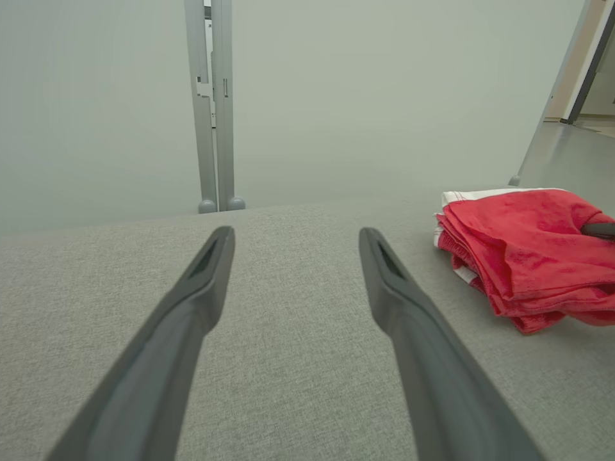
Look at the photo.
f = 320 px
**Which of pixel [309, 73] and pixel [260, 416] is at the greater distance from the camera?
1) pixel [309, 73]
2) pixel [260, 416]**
1

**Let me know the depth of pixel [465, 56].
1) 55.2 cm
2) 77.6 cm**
2

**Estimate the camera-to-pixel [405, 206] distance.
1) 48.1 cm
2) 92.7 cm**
1

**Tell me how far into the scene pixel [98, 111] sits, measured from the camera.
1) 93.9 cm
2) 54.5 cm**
2

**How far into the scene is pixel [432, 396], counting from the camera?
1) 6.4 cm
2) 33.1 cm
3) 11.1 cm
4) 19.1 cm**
1

